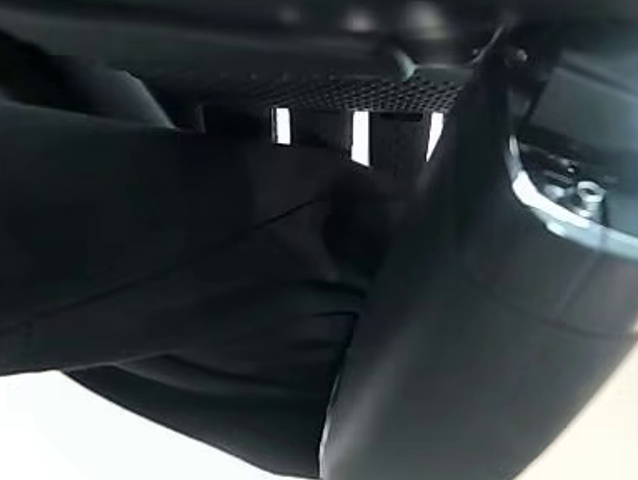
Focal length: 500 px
The point at 558,422 from the point at 480,459, distance (inches)? about 0.6 inches
The point at 287,44 from the point at 563,115, distance (inches)? about 1.4 inches
The point at 347,479 from the point at 423,187, distance (inches)? about 2.3 inches
